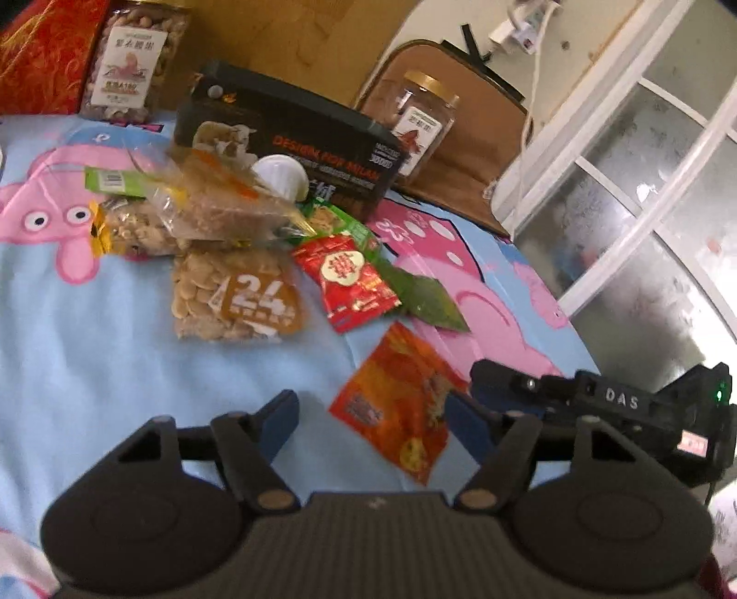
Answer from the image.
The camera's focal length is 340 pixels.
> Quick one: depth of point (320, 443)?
151 mm
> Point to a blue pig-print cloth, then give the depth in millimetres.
(92, 350), 111 mm
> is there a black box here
yes
